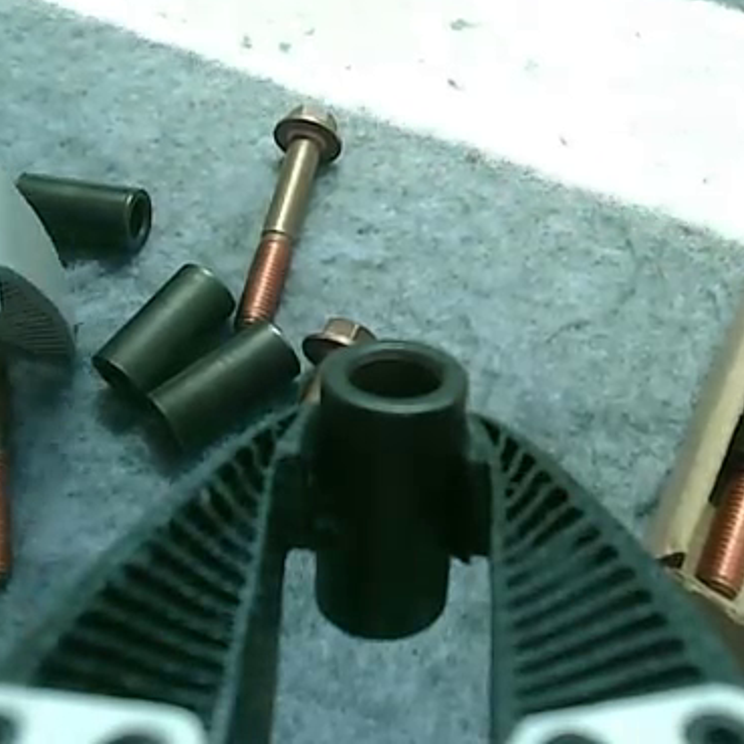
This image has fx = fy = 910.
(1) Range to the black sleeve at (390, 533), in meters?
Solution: Approx. 0.116 meters.
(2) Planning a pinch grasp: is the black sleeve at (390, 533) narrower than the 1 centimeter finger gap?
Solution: No.
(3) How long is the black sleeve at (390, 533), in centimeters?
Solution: Approx. 3.9 centimeters.
